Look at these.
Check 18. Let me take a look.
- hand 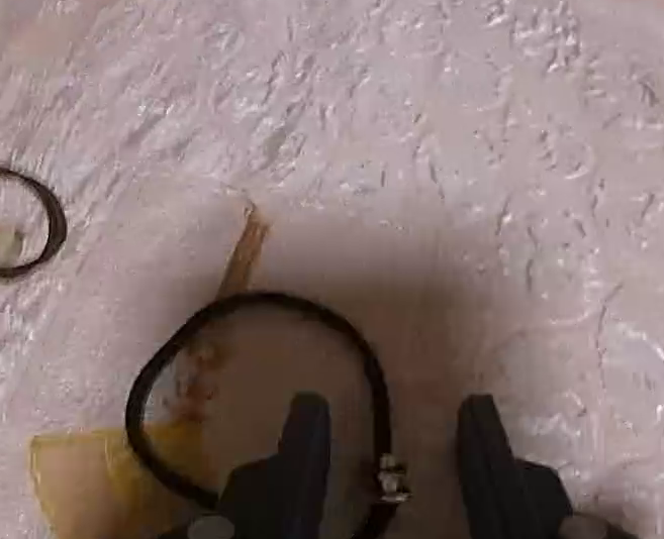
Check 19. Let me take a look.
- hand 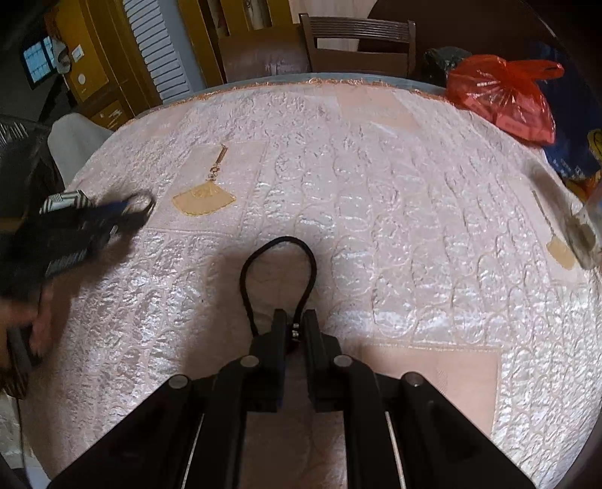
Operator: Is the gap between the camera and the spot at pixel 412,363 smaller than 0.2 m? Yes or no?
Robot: Yes
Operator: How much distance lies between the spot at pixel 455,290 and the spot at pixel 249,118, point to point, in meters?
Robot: 0.306
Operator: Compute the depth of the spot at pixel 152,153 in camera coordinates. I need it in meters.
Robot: 0.278
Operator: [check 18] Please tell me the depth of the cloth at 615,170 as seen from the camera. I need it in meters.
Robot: 0.162
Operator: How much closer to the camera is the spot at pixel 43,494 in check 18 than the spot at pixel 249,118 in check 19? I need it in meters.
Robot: 0.142
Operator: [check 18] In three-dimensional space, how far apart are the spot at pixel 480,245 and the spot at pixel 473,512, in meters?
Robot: 0.077
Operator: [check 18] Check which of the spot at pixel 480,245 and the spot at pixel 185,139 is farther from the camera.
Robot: spot at pixel 185,139
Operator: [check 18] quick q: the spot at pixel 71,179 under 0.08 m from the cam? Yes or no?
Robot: No
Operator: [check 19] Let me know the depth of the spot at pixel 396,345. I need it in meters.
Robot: 0.111
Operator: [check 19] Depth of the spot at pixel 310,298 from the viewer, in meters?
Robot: 0.134
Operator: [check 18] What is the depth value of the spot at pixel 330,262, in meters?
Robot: 0.158
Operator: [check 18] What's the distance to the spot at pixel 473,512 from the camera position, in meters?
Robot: 0.094
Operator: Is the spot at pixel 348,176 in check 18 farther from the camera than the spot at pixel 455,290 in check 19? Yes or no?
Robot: Yes
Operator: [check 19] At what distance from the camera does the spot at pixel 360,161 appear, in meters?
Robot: 0.191
